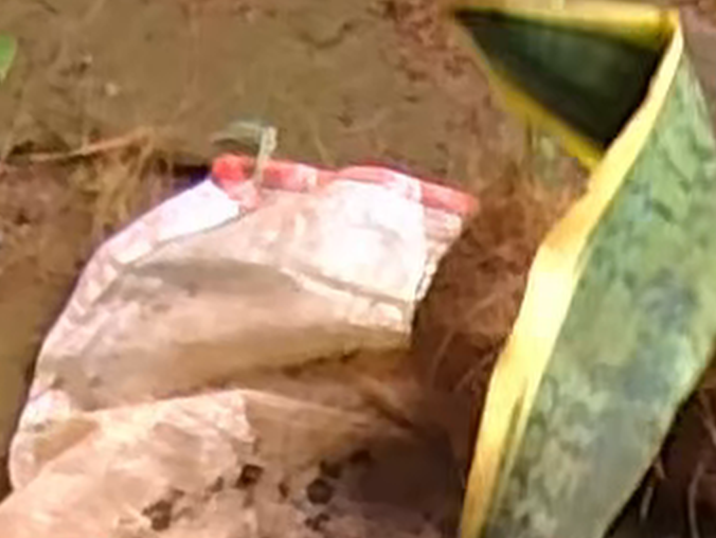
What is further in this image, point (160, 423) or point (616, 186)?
point (160, 423)

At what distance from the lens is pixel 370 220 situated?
25.94 inches

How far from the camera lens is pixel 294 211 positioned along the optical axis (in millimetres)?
662

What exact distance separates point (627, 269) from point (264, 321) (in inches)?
11.78

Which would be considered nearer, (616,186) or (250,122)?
(616,186)

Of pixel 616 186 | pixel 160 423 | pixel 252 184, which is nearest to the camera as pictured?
pixel 616 186

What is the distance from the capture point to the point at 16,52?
743mm

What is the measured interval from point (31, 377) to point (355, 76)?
216 mm

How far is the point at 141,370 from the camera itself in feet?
2.067

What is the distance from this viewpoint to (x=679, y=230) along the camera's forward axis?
0.363 m

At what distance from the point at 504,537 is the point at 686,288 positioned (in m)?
0.076

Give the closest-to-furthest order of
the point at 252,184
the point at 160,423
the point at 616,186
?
the point at 616,186 < the point at 160,423 < the point at 252,184

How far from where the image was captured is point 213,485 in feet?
1.972

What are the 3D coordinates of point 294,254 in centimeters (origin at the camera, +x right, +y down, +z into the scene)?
(-2.8, -0.6, 64.4)

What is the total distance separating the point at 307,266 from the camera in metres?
0.642

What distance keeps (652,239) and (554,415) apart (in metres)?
0.049

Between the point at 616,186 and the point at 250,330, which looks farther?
the point at 250,330

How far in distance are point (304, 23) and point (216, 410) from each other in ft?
0.723

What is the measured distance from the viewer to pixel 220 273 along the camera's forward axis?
2.114 feet

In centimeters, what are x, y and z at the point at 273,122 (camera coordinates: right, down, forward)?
(-4.0, -6.9, 70.3)

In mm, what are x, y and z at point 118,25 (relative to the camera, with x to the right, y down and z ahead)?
(-121, -123, 744)

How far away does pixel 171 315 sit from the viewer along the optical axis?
63.9 cm

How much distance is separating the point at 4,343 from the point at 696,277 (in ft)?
1.221
